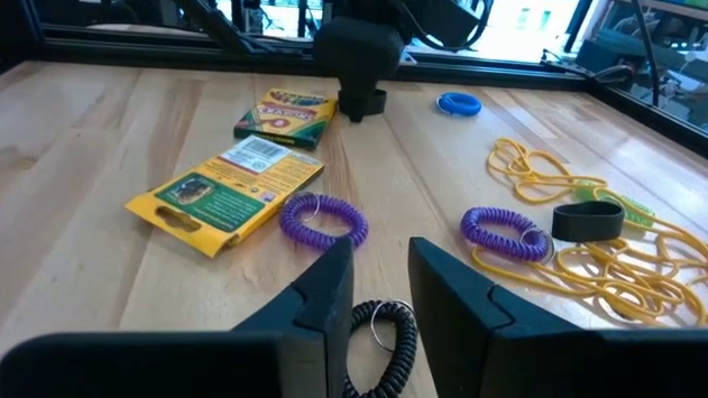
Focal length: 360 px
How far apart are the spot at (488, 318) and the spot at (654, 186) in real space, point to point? About 37.3 cm
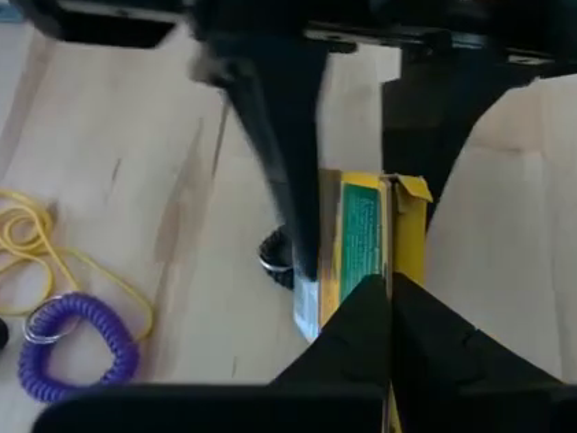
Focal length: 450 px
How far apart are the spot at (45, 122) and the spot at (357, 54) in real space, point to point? About 18.5 cm
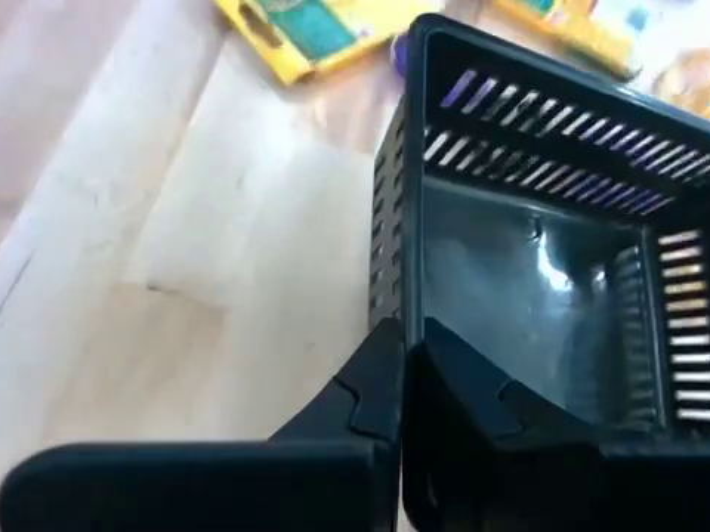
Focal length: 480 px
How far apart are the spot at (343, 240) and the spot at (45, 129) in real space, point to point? About 13.7 cm
